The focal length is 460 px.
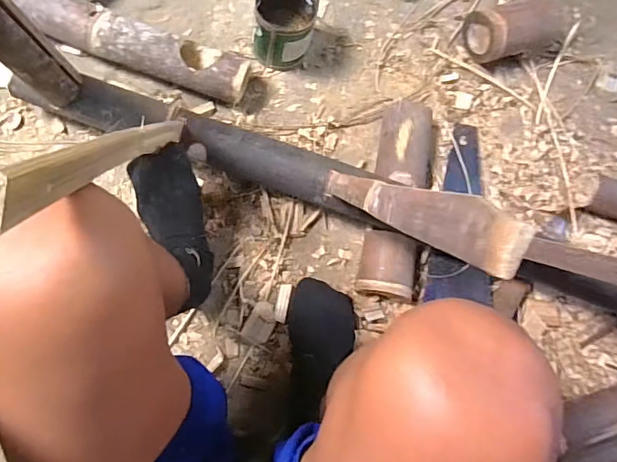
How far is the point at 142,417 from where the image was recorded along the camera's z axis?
0.33m

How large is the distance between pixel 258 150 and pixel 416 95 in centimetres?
32.0

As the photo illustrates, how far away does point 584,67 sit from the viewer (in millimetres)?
855

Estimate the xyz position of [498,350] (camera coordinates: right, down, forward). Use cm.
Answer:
(9.6, 6.1, 25.3)

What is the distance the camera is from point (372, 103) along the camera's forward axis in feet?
2.62

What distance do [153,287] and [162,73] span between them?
478mm

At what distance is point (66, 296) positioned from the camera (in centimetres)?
22.8

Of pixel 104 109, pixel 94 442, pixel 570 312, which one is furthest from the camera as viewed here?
pixel 570 312

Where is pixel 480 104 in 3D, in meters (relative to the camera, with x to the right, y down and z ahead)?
(0.291, -0.218, 0.820)

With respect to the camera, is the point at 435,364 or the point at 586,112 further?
the point at 586,112

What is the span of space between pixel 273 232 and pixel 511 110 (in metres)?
0.47

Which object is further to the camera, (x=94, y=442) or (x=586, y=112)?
(x=586, y=112)

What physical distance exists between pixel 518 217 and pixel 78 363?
732 millimetres

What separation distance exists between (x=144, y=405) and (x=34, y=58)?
44.5cm

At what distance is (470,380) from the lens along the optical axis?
0.24 m

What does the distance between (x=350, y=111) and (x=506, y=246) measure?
2.137 feet

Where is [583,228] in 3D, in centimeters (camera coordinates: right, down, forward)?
(44.5, -0.6, 80.9)

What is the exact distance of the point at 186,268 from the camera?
57.1 centimetres

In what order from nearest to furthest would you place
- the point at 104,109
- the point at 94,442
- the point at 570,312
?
the point at 94,442
the point at 104,109
the point at 570,312

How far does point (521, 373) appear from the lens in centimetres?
24.8

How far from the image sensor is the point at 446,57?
823mm

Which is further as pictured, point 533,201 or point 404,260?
point 533,201

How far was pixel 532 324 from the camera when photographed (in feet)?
2.50
